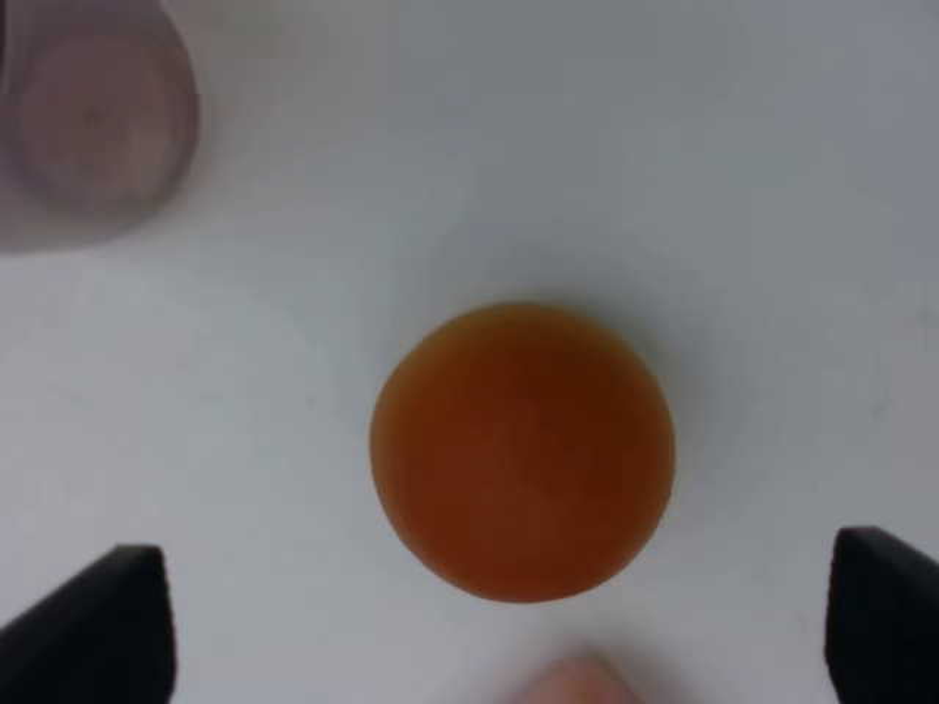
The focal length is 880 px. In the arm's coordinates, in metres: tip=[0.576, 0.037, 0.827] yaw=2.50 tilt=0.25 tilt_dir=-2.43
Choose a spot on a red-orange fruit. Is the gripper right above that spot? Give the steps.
Red-orange fruit: pixel (523, 440)
Where the gripper would land: (470, 454)
Gap right in the image ≈ 0.012 m
Gap up in the image ≈ 0.003 m
Image right, in the arm's axes = (cos(yaw), sin(yaw)) = (cos(2.50), sin(2.50)) = (-0.801, 0.598)
Image up, in the arm's axes = (-sin(yaw), cos(yaw)) = (-0.598, -0.801)
Move = gap right · image right + gap up · image up = 0.012 · (-0.801, 0.598) + 0.003 · (-0.598, -0.801) = (-0.011, 0.005) m
New position = tip + move = (0.576, 0.037) + (-0.011, 0.005) = (0.565, 0.042) m
Distance to move = √((-0.011)² + 0.005²) = 0.012 m
Lined up (within 0.02 m)? 0.012 < 0.02, so yes
